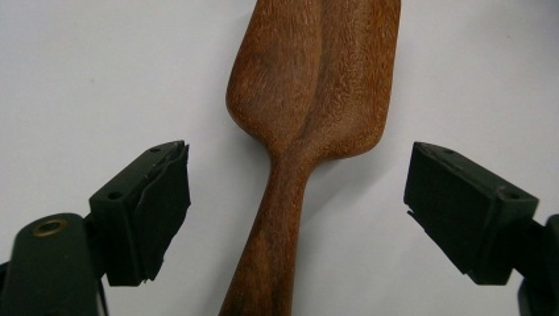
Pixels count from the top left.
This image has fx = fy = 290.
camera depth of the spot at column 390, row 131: 7.1 in.
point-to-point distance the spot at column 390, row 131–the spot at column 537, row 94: 4.8 in.
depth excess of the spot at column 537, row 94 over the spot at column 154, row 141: 1.7 in.
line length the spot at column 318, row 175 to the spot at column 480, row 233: 3.8 in.
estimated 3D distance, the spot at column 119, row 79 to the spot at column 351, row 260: 6.9 in.
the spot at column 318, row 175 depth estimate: 6.4 in.
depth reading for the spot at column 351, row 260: 5.6 in.
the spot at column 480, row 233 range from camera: 2.8 in.
